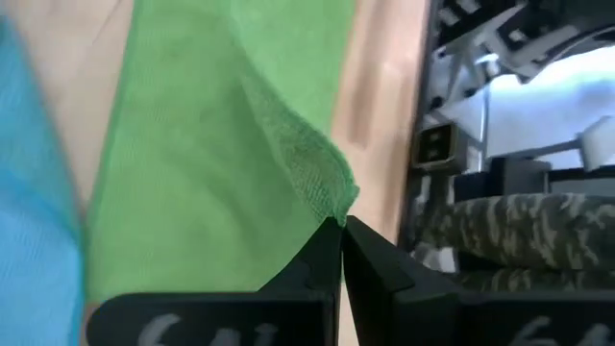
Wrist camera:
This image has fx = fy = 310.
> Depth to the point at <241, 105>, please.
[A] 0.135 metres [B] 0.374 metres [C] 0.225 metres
[C] 0.225 metres
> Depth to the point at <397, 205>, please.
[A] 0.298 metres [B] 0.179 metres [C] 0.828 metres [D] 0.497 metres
[A] 0.298 metres
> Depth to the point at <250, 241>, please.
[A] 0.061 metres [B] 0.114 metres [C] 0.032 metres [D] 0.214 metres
[D] 0.214 metres
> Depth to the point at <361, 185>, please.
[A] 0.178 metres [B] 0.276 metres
[B] 0.276 metres
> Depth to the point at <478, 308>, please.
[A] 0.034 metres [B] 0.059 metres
[A] 0.034 metres
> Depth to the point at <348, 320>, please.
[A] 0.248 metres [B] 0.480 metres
[A] 0.248 metres
